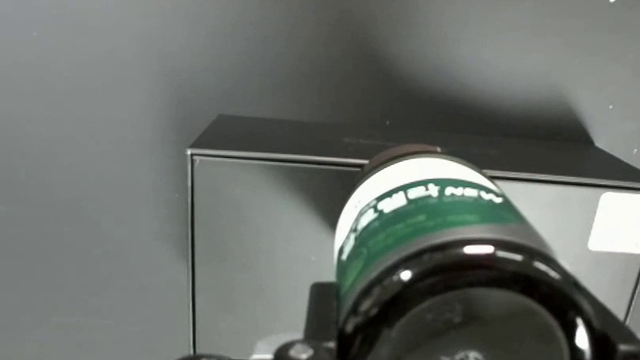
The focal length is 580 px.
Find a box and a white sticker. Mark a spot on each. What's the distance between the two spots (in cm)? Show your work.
Box: at (273, 169), depth ≈ 23.1 cm
White sticker: at (629, 210), depth ≈ 24.3 cm
Gap across the image ≈ 14.8 cm
Depth gap = 24.3 - 23.1 = 1.2 cm
Distance = √(gap across the image² + depth gap²) = √(14.8² + 1.2²) = 14.8 cm
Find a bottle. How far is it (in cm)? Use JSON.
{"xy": [463, 317], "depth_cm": 12.7}
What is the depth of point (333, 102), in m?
0.298
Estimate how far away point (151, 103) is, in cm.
29.6
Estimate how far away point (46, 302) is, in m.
0.340
